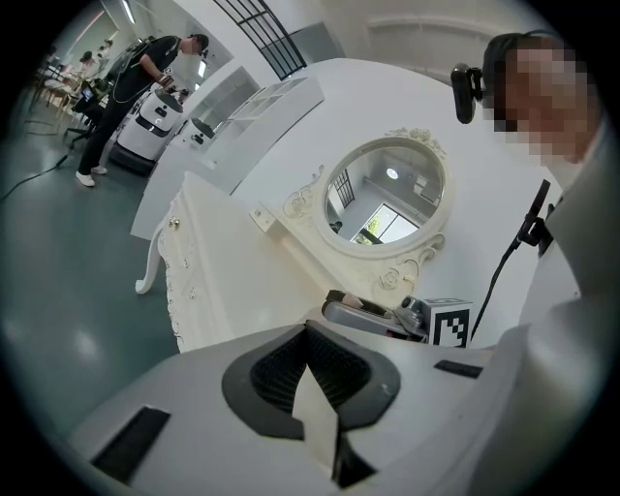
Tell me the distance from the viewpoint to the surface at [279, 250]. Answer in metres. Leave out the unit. 0.546
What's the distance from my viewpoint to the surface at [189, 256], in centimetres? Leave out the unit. 26.5
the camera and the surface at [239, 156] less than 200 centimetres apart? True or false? true
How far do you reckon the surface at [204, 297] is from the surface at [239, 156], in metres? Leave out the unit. 1.140
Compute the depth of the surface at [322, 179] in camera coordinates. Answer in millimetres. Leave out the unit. 642
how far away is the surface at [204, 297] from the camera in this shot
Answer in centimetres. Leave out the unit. 20.5
